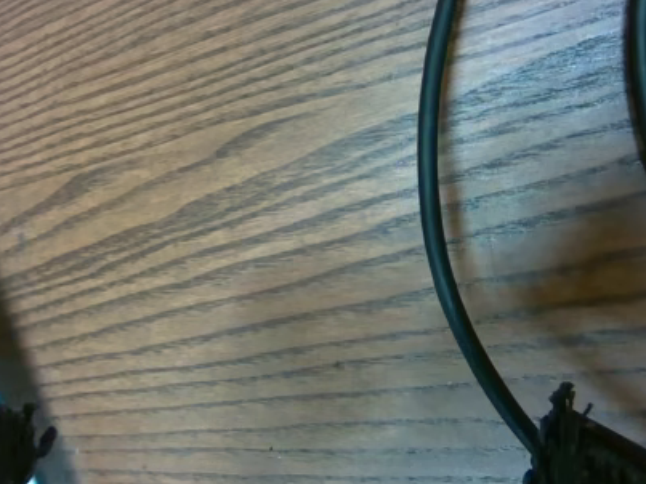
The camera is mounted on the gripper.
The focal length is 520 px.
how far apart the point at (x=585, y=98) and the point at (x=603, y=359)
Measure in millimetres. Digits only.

62

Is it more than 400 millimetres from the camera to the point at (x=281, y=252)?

No

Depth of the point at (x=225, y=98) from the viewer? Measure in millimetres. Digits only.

158

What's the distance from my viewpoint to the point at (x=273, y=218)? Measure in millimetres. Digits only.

157

